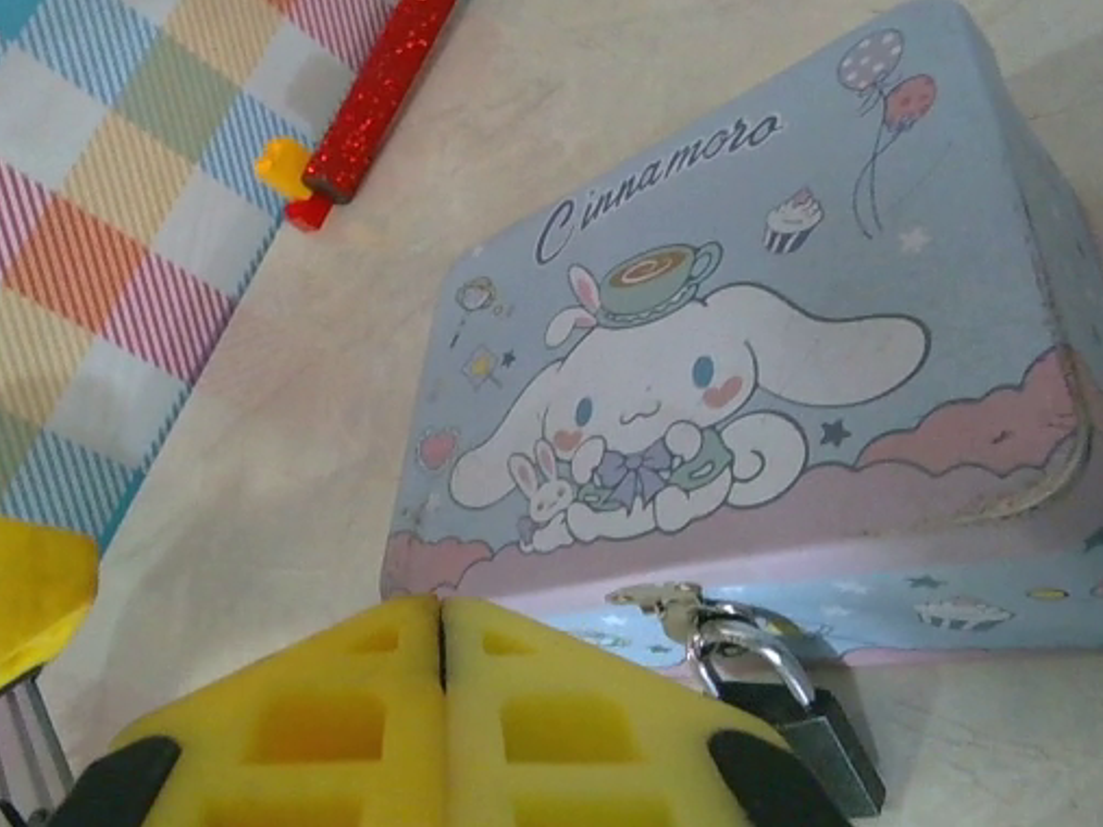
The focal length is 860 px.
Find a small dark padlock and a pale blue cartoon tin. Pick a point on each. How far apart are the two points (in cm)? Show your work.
Small dark padlock: at (808, 714), depth: about 18.2 cm
Pale blue cartoon tin: at (801, 371), depth: about 17.2 cm
Gap across the image: about 7.5 cm
Depth gap = 18.2 - 17.2 = 1.0 cm
Distance = sqrt(gap across the image^2 + depth gap^2) = sqrt(7.5^2 + 1.0^2) = 7.6 cm
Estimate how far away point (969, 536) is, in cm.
13.7
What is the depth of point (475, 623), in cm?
8.3
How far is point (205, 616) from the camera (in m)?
0.480
